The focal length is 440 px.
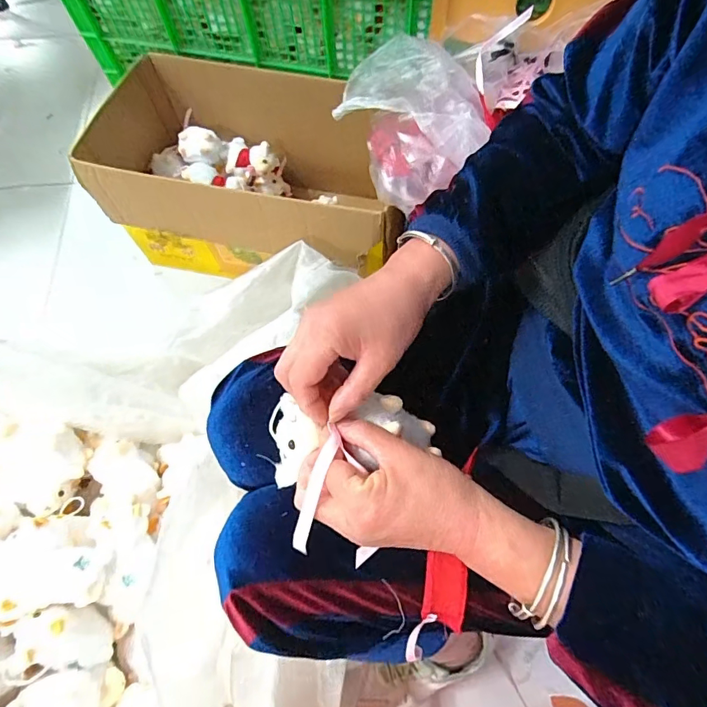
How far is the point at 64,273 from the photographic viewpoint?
105.1 cm

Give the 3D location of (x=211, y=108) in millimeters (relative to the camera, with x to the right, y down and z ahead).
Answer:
(-280, -489, 880)

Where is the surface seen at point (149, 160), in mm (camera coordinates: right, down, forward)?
(-408, -391, 904)

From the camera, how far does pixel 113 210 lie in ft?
2.615

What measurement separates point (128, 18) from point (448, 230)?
2.711 ft

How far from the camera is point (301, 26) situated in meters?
0.738

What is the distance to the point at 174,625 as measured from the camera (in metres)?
0.462

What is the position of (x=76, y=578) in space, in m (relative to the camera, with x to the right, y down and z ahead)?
(-0.338, 0.275, 0.576)

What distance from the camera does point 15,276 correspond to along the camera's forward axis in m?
1.020

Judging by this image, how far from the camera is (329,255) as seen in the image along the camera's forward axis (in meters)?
0.755

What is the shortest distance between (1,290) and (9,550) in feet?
2.194

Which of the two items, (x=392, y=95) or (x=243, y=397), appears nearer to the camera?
(x=243, y=397)

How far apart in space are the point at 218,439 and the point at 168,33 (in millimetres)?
795

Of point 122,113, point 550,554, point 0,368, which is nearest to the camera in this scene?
point 550,554

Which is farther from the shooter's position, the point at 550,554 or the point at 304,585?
the point at 304,585

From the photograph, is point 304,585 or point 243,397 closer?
point 304,585

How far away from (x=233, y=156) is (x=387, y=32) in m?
0.389

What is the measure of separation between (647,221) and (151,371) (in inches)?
26.03

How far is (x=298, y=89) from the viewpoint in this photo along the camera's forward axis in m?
0.819

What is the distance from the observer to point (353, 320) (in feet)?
0.992

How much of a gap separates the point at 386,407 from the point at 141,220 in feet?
2.161

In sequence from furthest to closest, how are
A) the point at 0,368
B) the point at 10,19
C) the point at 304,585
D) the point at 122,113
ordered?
the point at 10,19 → the point at 122,113 → the point at 0,368 → the point at 304,585

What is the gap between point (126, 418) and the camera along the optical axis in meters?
0.656
